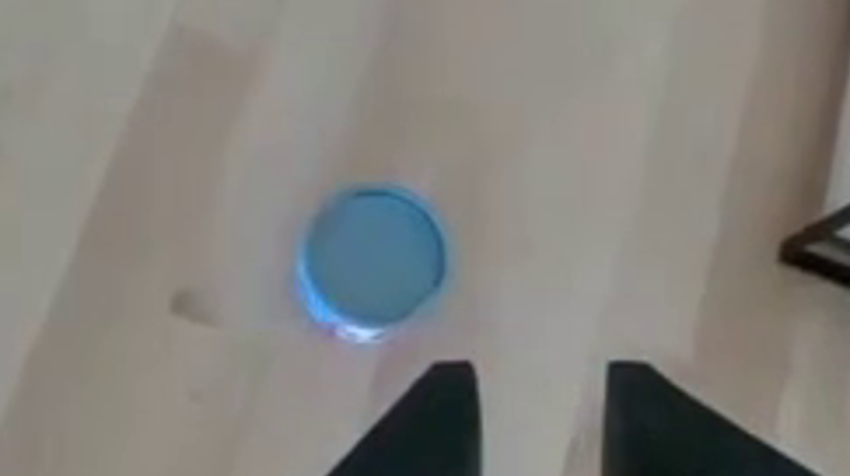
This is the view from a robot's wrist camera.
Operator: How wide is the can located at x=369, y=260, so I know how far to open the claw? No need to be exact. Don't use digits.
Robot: Sixty-eight millimetres.
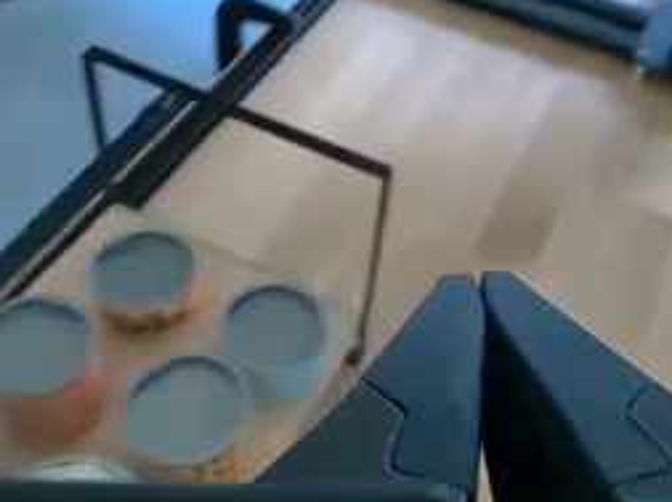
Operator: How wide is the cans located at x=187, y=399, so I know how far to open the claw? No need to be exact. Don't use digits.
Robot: Sixty-four millimetres.
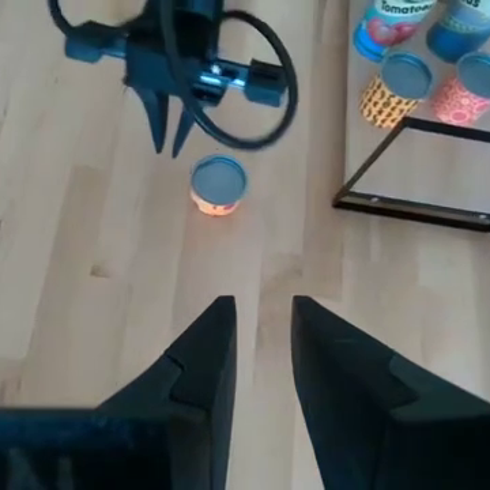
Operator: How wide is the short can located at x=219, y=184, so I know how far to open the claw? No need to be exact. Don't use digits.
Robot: Sixty-four millimetres.
